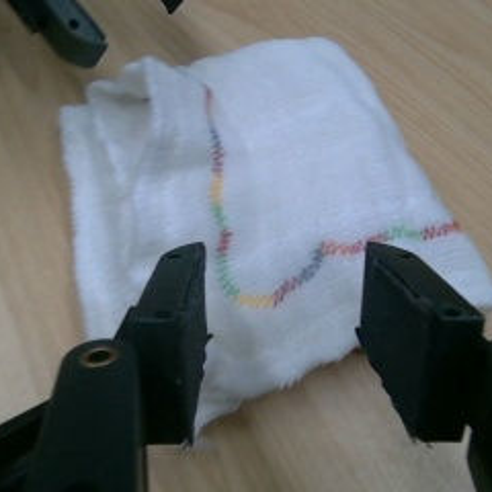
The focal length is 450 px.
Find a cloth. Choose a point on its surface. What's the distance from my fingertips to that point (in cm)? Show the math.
Where the fingertips would meet: at (282, 271), depth ≈ 11.2 cm
Cloth: at (234, 150), depth ≈ 16.4 cm
Ahead = object depth - fingertip depth = 16.4 - 11.2 = 5.2 cm
Right of the fingertips ≈ -1.3 cm
Down from the fingertips ≈ -4.1 cm
Total distance = √(ahead² + right² + down²) = √(5.2² + (-1.3)² + (-4.1)²) = 6.7 cm
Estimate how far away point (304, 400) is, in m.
0.149
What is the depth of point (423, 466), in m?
0.142
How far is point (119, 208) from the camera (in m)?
0.165
